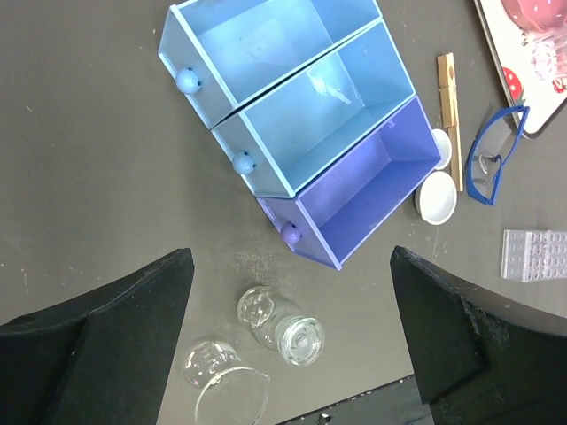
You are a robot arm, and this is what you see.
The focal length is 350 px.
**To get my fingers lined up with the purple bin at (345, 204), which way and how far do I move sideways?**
Roughly 6.0 cm right for the purple bin at (345, 204).

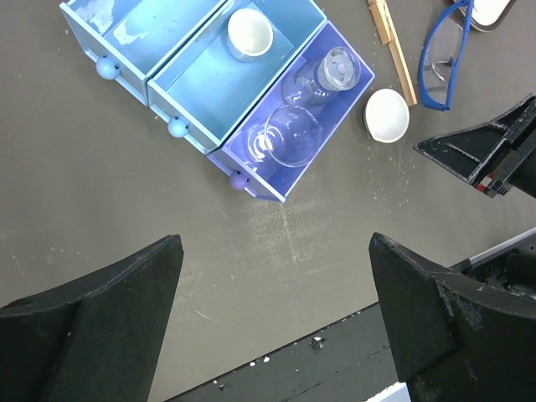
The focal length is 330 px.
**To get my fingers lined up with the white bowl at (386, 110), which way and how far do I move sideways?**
Roughly 13.9 cm right for the white bowl at (386, 110).

